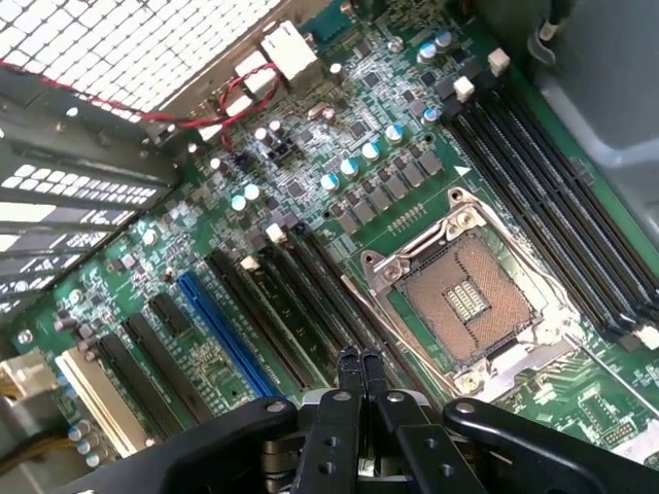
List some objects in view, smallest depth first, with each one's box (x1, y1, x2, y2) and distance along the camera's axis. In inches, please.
cylindrical capacitor: [435, 29, 453, 52], 7.9 in
cylindrical capacitor: [417, 42, 438, 64], 8.0 in
cylindrical capacitor: [423, 107, 439, 125], 8.0 in
cylindrical capacitor: [330, 63, 345, 85], 8.0 in
cylindrical capacitor: [385, 123, 403, 144], 8.1 in
cylindrical capacitor: [361, 142, 380, 162], 8.1 in
cylindrical capacitor: [340, 158, 358, 178], 8.2 in
cylindrical capacitor: [269, 120, 284, 139], 8.2 in
cylindrical capacitor: [254, 128, 273, 147], 8.2 in
cylindrical capacitor: [320, 173, 340, 191], 8.2 in
cylindrical capacitor: [244, 183, 261, 201], 8.4 in
black memory slot: [205, 250, 314, 389], 8.5 in
cylindrical capacitor: [231, 195, 247, 212], 8.5 in
green computer motherboard: [13, 2, 659, 449], 8.5 in
blue expansion slot: [176, 272, 281, 397], 8.6 in
black expansion slot: [148, 292, 192, 338], 8.7 in
black memory slot: [122, 313, 214, 423], 8.8 in
black memory slot: [96, 333, 183, 439], 8.8 in
cylindrical capacitor: [54, 317, 79, 331], 9.1 in
cylindrical capacitor: [68, 420, 92, 443], 9.2 in

